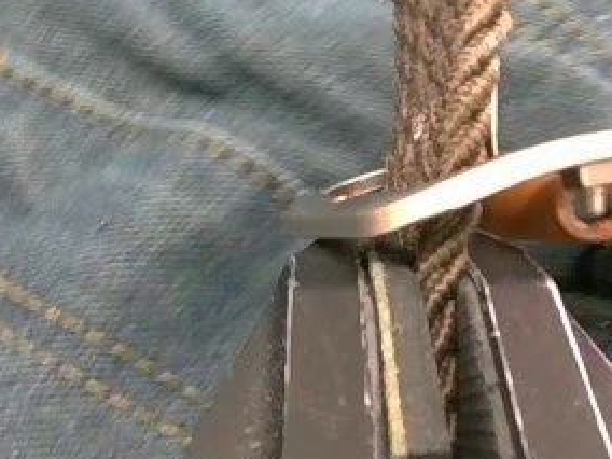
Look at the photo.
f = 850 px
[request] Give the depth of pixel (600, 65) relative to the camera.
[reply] 14.8 cm
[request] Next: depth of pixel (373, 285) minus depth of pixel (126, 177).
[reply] -6.7 cm
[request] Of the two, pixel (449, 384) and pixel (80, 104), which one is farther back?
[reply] Pixel (80, 104)
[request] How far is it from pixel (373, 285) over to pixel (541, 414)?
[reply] 1.9 cm
